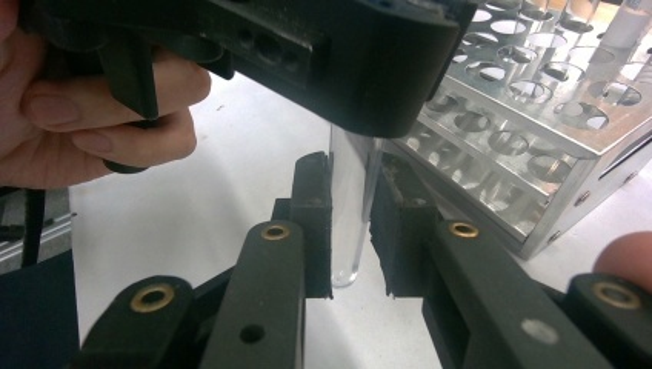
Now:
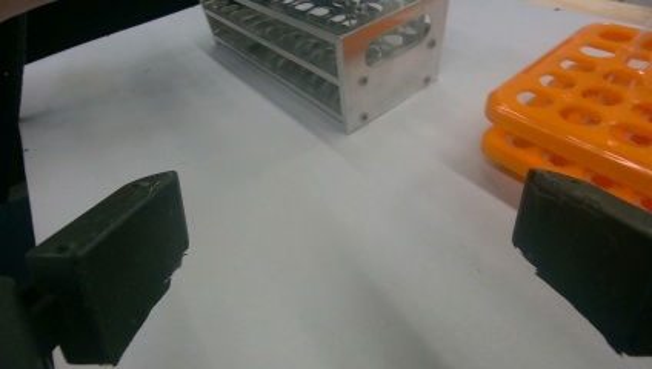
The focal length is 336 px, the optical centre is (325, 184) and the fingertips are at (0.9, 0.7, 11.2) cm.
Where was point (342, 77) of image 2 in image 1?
[564, 200]
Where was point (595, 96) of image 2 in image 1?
out of view
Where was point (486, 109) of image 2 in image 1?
out of view
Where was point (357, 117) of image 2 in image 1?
[547, 239]
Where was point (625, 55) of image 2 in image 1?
out of view
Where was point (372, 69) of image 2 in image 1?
[599, 183]
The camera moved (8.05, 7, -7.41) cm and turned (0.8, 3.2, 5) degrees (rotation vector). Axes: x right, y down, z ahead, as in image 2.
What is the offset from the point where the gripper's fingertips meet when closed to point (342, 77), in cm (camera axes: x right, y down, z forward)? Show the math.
In image 1: (564, 200)
Lens distortion: small
Without the rotation = (564, 200) rotated by (-0.8, -3.2, -5) degrees = (538, 185)
Parallax in x = 538 - 342 = 196 px
Pixels from centre = 538 - 325 = 213 px
Depth = (focal length × move right - pixels from centre × move ahead) / parallax = (336 × 8.05 - 213 × (-7.41)) / 196 = (2704.8 - (-1578.33)) / 196 = 4283.13 / 196 = 21.9 cm
Right of the camera = (x - centre x) × depth / focal length = (342 - 325) × 21.9 / 336 = 1.1 cm
Down from the camera = (y - centre y) × depth / focal length = (77 - 184) × 21.9 / 336 = -7.0 cm
From the fingertips = (right, down, depth) - fingertips = (1.1, -7.0, 21.9) - (0.9, 0.7, 11.2) = (0.2, -7.7, 10.7) cm
Would closing now pinch that exact spot? no
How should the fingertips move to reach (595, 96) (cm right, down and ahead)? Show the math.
In image 1: out of view, so can't triangulate
Estimated depth ≈ 17.6 cm
Right of the camera ≈ 14.4 cm
Down from the camera ≈ -4.7 cm
From the fingertips = (right, down, depth) - fingertips = (14.4, -4.7, 17.6) - (0.9, 0.7, 11.2) = (13.5, -5.4, 6.4) cm
Would closing now pinch that exact spot? no
